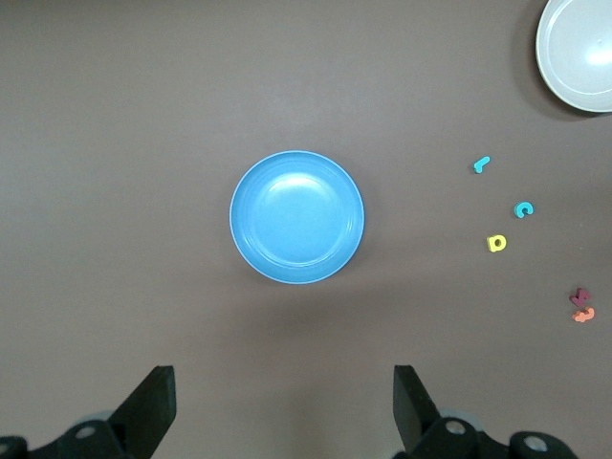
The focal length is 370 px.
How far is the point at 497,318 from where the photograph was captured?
0.583 m

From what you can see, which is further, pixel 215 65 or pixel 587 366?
pixel 587 366

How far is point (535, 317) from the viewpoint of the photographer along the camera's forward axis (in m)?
0.582

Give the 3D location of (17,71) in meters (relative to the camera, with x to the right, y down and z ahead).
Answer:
(-0.427, -0.238, 0.539)

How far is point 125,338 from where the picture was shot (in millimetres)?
595

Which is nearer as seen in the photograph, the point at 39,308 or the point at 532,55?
the point at 532,55

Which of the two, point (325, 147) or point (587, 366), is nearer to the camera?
point (325, 147)

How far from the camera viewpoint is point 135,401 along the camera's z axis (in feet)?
0.396

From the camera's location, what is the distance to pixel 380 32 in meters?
0.525

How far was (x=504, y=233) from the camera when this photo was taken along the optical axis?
565 mm

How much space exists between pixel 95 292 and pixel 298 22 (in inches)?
20.26

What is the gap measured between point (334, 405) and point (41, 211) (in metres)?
0.556

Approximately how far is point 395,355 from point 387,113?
1.231ft

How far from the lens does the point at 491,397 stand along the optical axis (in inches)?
23.66

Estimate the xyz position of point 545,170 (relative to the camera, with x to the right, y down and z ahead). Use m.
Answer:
(0.354, -0.094, 0.550)

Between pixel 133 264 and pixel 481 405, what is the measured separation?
0.606 meters

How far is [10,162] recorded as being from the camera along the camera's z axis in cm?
55.9

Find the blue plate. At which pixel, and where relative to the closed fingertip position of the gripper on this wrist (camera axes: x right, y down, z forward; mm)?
(297, 217), offset (-6, -87, 395)
